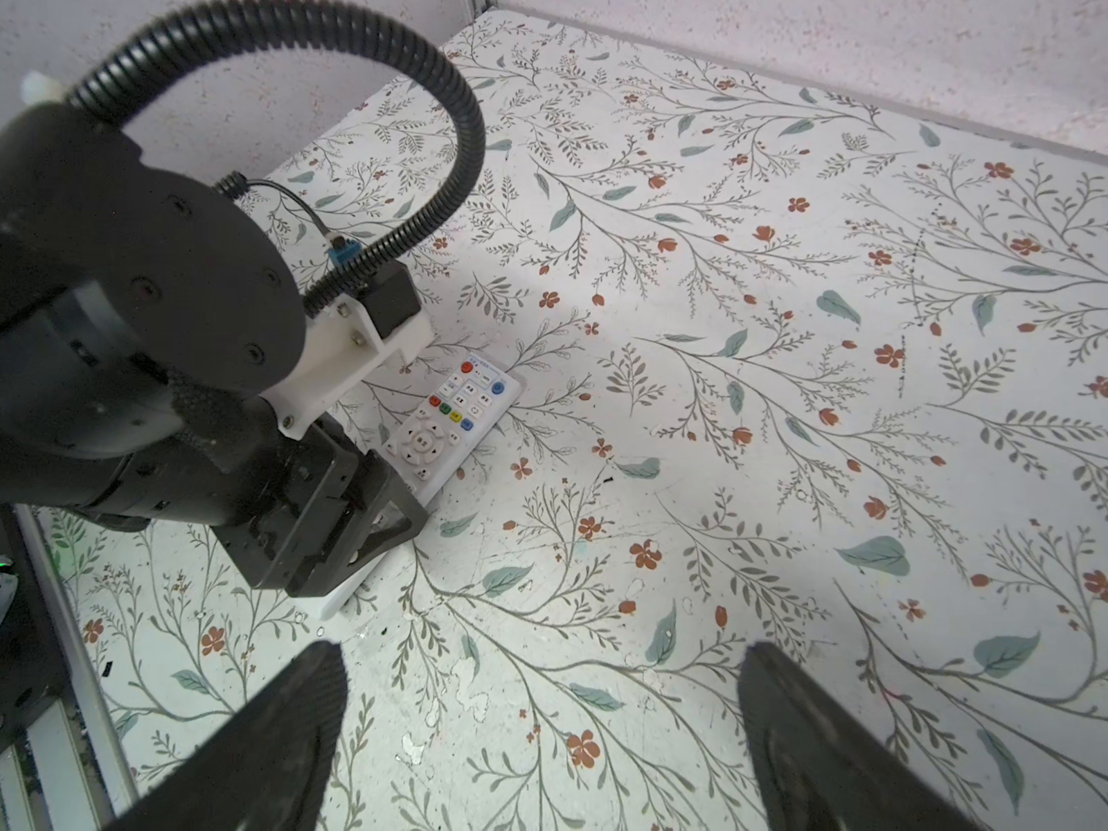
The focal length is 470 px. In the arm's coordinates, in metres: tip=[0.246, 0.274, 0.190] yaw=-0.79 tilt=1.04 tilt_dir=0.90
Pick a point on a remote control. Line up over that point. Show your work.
Remote control: pixel (453, 417)
Spot straight below the gripper: (605, 698)
Error right in the image ≈ -0.088 m
Error up in the image ≈ 0.152 m
Image right, in the arm's axes = (cos(yaw), sin(yaw)) = (cos(-0.79), sin(-0.79)) = (0.704, -0.710)
Image up, in the arm's axes = (-sin(yaw), cos(yaw)) = (0.710, 0.704)
Move = error right × image right + error up × image up = -0.088 × (0.704, -0.710) + 0.152 × (0.710, 0.704) = (0.046, 0.169) m
Goal = tip + move = (0.246, 0.274) + (0.046, 0.169) = (0.292, 0.443) m
Length of the move = √(0.046² + 0.169²) = 0.175 m
Already lined up (within 0.02 m)? 0.175 ≥ 0.02, so no
